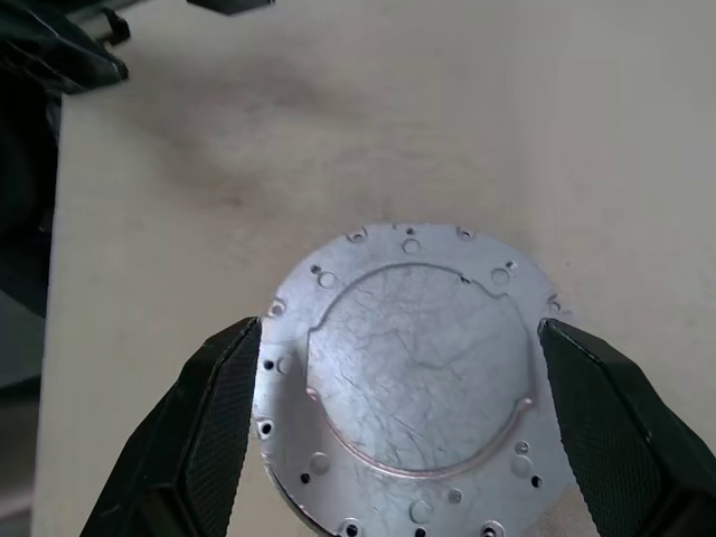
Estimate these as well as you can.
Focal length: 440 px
Input: The silver lid seen at (414, 368) vs pixel (661, 503): is the first one nearer the camera?
A) Yes
B) No
Output: B
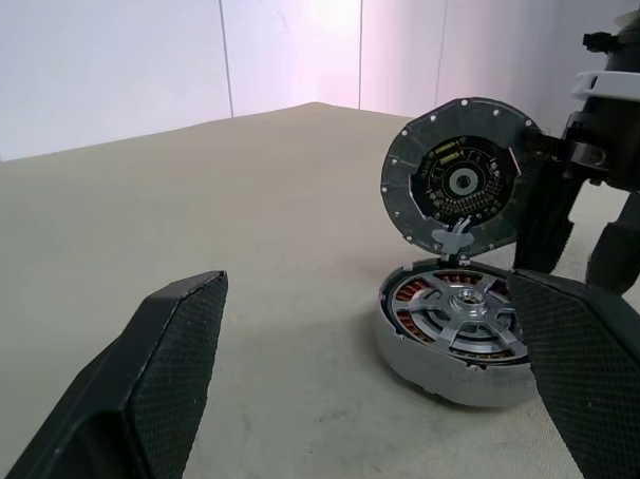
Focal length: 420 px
Input: The motor housing seen at (454, 334) vs pixel (199, 119): is the first one nearer the camera?
A) Yes
B) No
Output: A
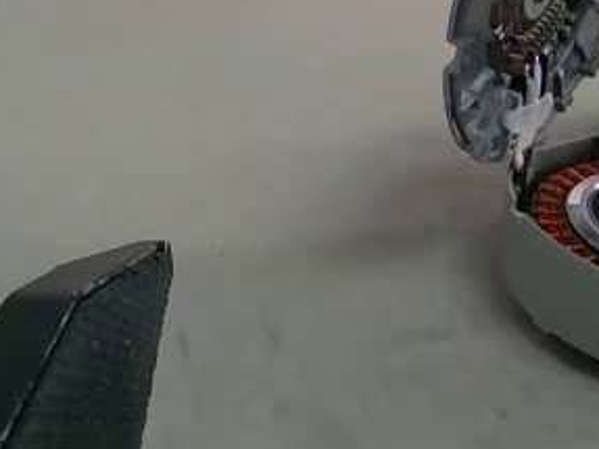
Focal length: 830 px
Input: Pixel (481, 272) vs pixel (437, 443): is the first one nearer the camera?
A) No
B) Yes
Output: A
